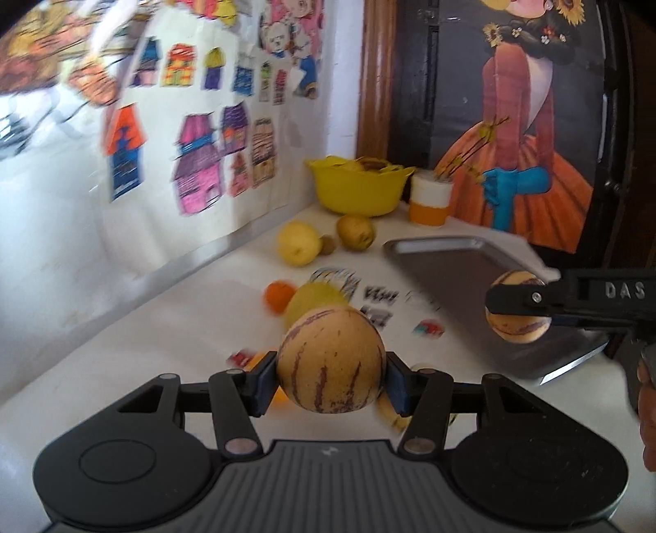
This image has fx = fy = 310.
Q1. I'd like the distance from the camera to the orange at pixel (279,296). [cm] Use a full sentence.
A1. From the viewpoint of this photo, the orange at pixel (279,296) is 26.8 cm away.

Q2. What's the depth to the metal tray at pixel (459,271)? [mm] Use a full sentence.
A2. The estimated depth of the metal tray at pixel (459,271) from the camera is 386 mm.

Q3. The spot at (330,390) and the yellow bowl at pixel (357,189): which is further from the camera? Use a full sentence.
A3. Between the spot at (330,390) and the yellow bowl at pixel (357,189), the object deeper in the scene is the yellow bowl at pixel (357,189).

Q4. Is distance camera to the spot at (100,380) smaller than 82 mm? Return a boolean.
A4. false

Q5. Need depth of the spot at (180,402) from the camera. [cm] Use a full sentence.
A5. The camera is separated from the spot at (180,402) by 7.9 cm.

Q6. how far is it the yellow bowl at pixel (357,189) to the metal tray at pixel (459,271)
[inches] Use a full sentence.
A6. In the real scene, the yellow bowl at pixel (357,189) and the metal tray at pixel (459,271) are separated by 8.9 in, point to point.

